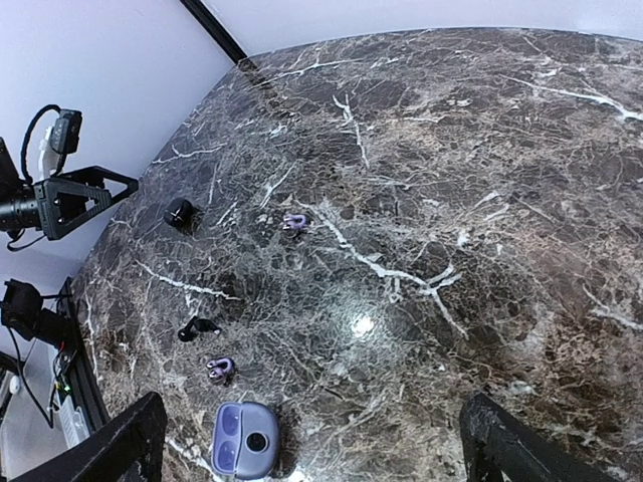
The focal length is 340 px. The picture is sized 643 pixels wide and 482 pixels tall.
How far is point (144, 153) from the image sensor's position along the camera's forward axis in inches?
29.86

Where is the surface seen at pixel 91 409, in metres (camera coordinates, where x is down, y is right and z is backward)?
(0.242, -0.319, -0.388)

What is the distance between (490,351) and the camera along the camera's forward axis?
19.6 centimetres

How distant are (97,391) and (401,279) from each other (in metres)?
0.446

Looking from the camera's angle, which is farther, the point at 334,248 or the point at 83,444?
the point at 334,248

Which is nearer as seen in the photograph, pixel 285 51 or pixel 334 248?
pixel 334 248

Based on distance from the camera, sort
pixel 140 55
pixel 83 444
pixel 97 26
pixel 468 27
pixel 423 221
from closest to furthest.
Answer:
1. pixel 83 444
2. pixel 423 221
3. pixel 468 27
4. pixel 97 26
5. pixel 140 55

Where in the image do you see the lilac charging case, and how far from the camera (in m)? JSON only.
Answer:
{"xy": [244, 442], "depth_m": 0.219}

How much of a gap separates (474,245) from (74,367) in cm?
61.7

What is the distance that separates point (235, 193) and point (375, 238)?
228 mm

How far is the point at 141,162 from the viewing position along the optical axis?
75.9 centimetres

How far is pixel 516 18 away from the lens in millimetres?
346

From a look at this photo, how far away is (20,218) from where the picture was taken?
0.324 metres

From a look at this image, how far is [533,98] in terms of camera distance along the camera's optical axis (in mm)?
272

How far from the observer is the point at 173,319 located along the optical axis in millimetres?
384

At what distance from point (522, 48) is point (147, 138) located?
0.788m

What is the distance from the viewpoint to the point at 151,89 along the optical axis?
2.364ft

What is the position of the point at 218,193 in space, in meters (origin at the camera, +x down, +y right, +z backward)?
(-0.069, -0.133, -0.473)
